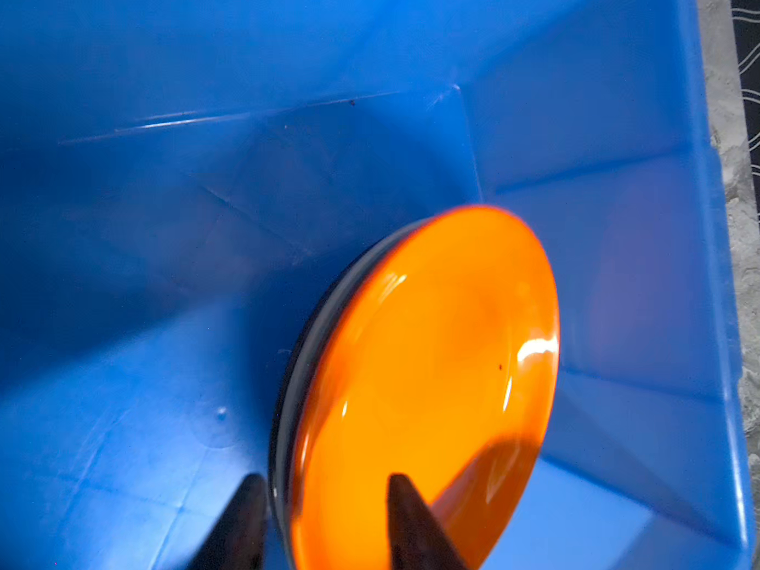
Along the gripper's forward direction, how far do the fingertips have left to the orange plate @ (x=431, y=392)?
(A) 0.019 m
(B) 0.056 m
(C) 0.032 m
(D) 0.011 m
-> (B)
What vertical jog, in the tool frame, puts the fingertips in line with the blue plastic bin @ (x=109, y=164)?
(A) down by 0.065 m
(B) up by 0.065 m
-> (B)
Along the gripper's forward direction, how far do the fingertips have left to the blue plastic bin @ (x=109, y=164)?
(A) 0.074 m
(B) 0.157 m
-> (A)
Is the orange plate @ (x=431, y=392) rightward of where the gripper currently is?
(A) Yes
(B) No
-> (A)
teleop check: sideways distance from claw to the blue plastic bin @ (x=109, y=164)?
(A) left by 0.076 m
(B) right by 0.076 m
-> (A)
